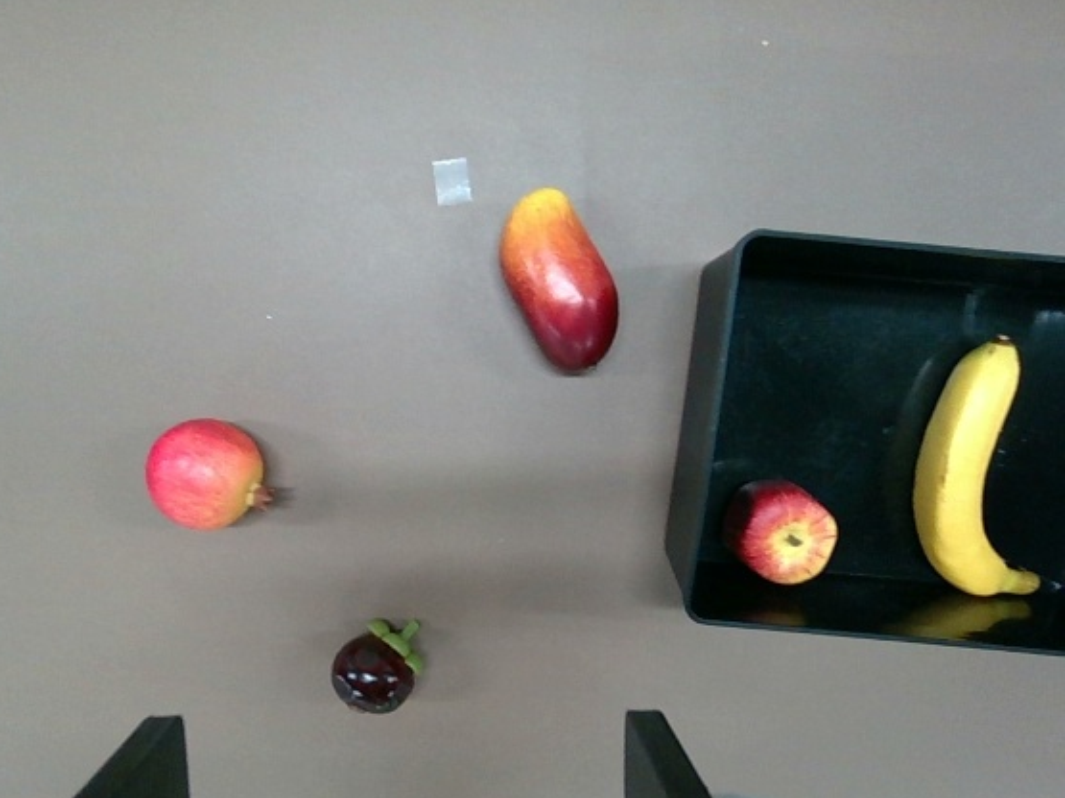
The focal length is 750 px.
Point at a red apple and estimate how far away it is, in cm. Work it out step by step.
Location: (781, 532)
Edge pixels: (737, 492), (822, 569)
Size in pixels = sqrt((822 - 737)^2 + (569 - 492)^2) = 115 px
Actual size: about 7.5 cm
Distance from the camera = focal length * actual size / size in pixels = 750 * 7.5 / 115 = 48.9 cm
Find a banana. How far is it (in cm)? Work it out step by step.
Location: (973, 407)
Edge pixels: (960, 361), (981, 596)
Size in pixels = sqrt((981 - 960)^2 + (596 - 361)^2) = 236 px
Actual size: about 17.0 cm
Distance from the camera = focal length * actual size / size in pixels = 750 * 17.0 / 236 = 54.0 cm
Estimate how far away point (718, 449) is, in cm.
54.7
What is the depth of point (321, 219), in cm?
52.4
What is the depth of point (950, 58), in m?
0.494
